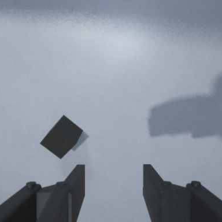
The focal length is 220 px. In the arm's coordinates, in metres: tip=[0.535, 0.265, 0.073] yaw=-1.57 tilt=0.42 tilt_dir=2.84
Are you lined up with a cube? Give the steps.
Cube: at (62, 137)
Going straight down, the gripper lands at: (129, 101)
Offset right in the image ≈ -0.079 m
Offset up in the image ≈ -0.038 m
Image right, in the arm's axes = (cos(yaw), sin(yaw)) = (cos(-1.57), sin(-1.57)) = (0.001, -1.000)
Image up, in the arm's axes = (-sin(yaw), cos(yaw)) = (1.000, 0.001)
Move = offset right × image right + offset up × image up = -0.079 × (0.001, -1.000) + (-0.038) × (1.000, 0.001) = (-0.038, 0.079) m
New position = tip + move = (0.535, 0.265) + (-0.038, 0.079) = (0.497, 0.344) m
Length of the move = √((-0.038)² + 0.079²) = 0.088 m
Lined up (within 0.02 m)? 0.088 ≥ 0.02, so no
